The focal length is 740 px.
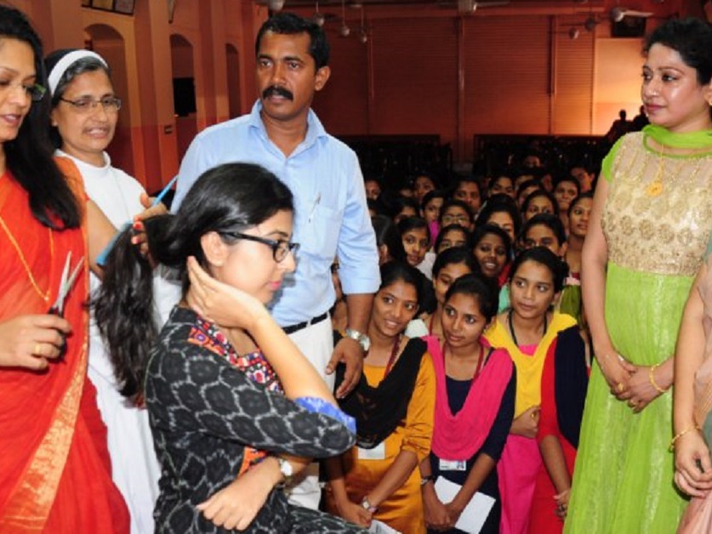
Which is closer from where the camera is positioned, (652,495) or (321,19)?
(652,495)

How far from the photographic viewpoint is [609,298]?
2.31 meters

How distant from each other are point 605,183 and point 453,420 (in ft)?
3.61

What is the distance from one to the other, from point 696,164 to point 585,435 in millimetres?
928

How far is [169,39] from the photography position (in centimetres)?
1038

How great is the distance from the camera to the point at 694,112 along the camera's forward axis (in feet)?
7.10

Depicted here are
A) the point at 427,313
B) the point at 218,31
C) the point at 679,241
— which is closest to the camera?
the point at 679,241

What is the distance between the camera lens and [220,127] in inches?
94.4

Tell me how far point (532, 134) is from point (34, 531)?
16800 millimetres

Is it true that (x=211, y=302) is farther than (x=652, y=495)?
No

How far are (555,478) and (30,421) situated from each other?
6.69ft

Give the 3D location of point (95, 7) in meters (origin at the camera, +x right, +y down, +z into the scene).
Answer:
(-2.91, -2.91, 8.25)

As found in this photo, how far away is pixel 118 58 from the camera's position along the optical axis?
904 cm

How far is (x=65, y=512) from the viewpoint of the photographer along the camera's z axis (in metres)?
1.55

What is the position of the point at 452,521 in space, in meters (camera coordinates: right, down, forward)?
(0.38, 1.00, 2.90)

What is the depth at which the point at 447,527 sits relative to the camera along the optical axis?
2.91 m

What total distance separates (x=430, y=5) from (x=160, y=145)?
9832mm

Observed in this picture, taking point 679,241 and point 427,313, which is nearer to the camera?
point 679,241

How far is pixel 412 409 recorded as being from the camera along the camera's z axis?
2876 mm

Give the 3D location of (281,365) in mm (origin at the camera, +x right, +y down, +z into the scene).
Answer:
(-146, 192, 1439)

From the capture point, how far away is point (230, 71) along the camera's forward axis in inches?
546

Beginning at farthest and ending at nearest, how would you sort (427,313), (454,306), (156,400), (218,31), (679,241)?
(218,31) → (427,313) → (454,306) → (679,241) → (156,400)

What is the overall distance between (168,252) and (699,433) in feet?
4.76
